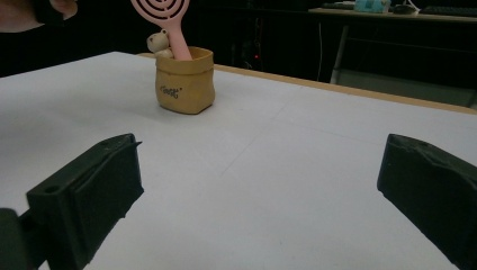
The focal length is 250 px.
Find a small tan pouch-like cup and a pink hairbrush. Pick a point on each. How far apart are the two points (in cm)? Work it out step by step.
Small tan pouch-like cup: at (185, 81), depth ≈ 31.3 cm
Pink hairbrush: at (163, 11), depth ≈ 30.3 cm
Gap across the image ≈ 8.9 cm
Depth gap = 31.3 − 30.3 = 1.0 cm
Total distance = √(gap across the image² + depth gap²) = √(8.9² + 1.0²) = 9.0 cm
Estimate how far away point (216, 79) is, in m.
0.471
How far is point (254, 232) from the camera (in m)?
0.178
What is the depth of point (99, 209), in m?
0.066
